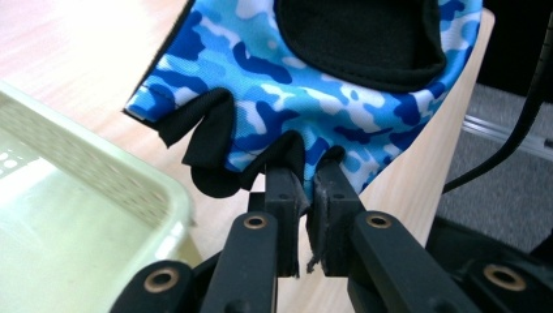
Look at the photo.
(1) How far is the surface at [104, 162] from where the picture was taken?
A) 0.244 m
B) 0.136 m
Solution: B
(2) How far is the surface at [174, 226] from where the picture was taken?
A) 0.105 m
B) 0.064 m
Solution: A
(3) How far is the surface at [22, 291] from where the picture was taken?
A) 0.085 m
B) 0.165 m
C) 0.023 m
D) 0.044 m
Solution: B
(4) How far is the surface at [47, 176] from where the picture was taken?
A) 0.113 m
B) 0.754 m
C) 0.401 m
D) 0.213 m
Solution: D
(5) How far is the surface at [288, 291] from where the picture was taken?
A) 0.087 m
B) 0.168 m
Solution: B
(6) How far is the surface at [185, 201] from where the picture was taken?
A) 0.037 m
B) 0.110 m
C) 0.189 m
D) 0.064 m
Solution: B
